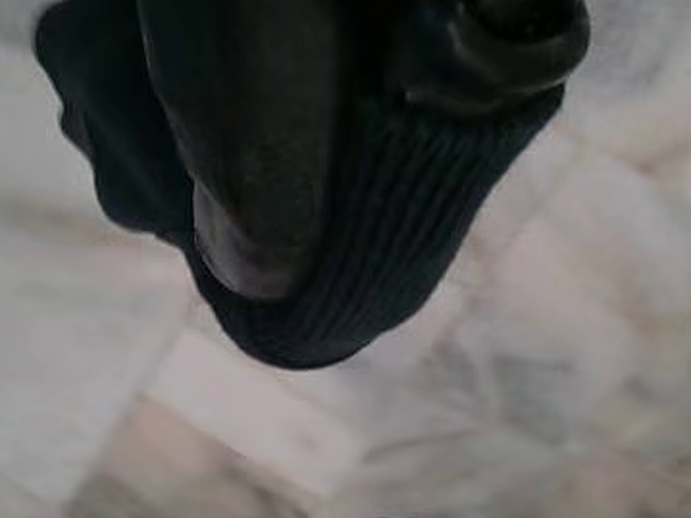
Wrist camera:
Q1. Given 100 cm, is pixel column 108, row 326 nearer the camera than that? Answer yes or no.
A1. Yes.

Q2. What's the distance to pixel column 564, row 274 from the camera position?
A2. About 83.8 cm.

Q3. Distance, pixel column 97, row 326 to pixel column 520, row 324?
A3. About 45.0 cm.

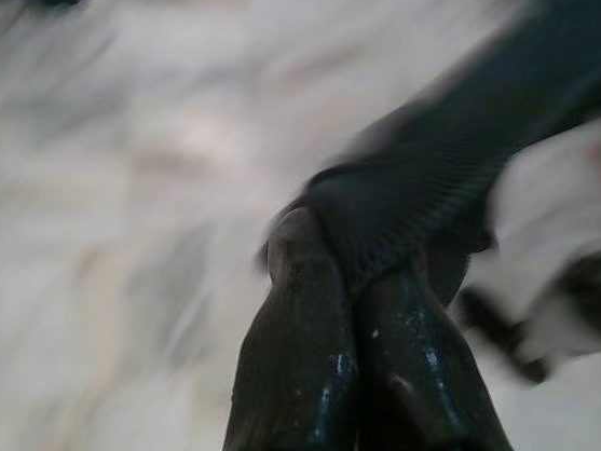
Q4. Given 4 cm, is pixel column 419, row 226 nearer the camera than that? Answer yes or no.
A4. No.

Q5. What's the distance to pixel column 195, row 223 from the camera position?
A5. About 81.0 cm.

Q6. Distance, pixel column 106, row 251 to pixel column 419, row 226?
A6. About 82.1 cm.

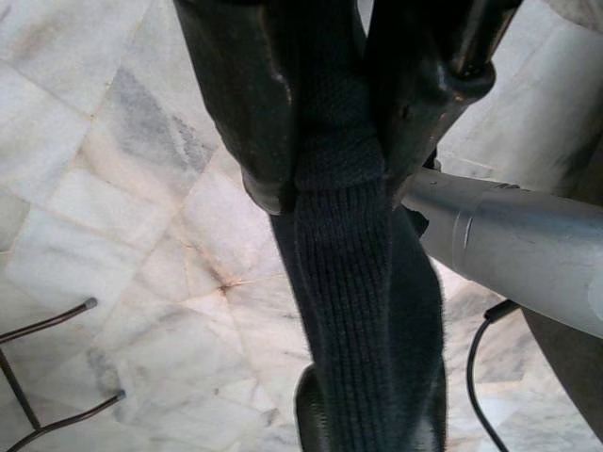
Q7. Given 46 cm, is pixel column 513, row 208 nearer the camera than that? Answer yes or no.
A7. Yes.

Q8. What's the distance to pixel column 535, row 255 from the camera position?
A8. About 23.7 cm.

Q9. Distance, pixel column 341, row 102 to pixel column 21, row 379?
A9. About 116.2 cm.

